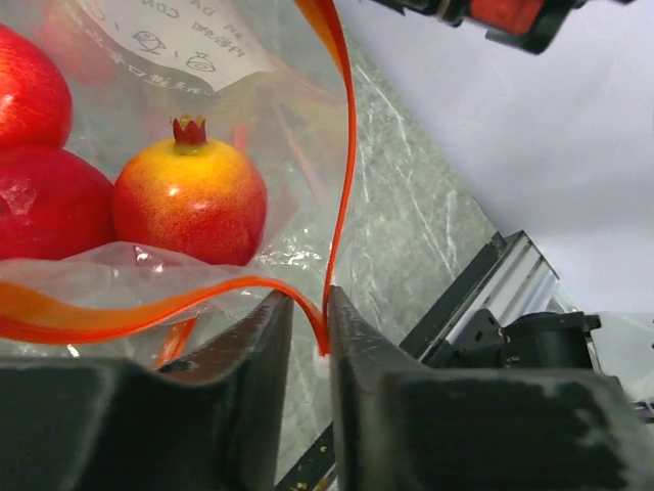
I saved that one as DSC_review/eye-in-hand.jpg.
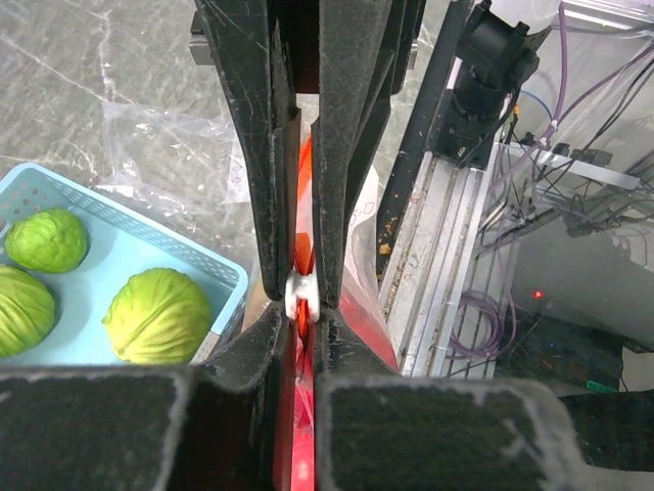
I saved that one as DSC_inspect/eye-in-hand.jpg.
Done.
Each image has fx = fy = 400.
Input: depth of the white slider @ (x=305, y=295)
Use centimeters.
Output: about 10.9cm
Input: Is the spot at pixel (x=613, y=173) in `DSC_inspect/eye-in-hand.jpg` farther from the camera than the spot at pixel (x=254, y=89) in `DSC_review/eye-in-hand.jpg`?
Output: yes
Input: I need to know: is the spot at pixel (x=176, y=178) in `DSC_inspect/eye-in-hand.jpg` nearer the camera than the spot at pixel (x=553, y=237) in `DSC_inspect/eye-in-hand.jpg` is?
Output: yes
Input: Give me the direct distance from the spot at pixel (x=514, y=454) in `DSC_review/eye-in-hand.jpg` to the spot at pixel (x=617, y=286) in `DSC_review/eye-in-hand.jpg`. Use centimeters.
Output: about 66.3cm
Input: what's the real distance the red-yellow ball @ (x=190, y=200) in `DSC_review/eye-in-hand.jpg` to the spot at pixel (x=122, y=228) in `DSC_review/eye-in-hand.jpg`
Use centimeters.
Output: about 3.5cm
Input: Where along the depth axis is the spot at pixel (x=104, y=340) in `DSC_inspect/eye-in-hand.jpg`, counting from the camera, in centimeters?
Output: about 43.7cm
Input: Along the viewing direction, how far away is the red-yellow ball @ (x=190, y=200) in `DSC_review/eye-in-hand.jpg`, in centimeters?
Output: about 16.4cm
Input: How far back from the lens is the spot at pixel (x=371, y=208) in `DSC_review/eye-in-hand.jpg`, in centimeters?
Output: about 45.9cm
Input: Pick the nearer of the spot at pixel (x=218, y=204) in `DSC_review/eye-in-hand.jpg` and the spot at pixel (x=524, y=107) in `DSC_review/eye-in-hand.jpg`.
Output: the spot at pixel (x=218, y=204) in `DSC_review/eye-in-hand.jpg`
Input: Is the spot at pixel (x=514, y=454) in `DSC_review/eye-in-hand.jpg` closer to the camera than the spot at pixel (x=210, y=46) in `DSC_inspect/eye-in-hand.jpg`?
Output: yes
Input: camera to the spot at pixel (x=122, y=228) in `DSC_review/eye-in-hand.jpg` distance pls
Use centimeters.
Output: about 17.2cm
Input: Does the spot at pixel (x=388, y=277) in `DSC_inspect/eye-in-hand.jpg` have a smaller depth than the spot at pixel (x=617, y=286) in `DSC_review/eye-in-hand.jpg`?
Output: yes
